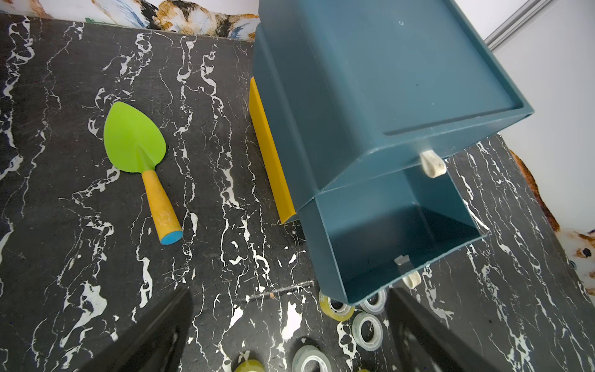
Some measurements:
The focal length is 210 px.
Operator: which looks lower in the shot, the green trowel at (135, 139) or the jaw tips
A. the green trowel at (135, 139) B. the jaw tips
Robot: B.
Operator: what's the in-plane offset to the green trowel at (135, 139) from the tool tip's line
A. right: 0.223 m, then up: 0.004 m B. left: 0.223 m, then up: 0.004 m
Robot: B.
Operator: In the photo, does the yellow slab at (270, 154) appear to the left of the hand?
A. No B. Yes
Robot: B.
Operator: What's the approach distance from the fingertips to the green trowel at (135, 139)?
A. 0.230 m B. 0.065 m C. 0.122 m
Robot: A.
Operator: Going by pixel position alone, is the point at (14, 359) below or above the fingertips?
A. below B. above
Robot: A.
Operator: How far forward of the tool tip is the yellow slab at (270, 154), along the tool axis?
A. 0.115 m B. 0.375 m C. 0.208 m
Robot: C.
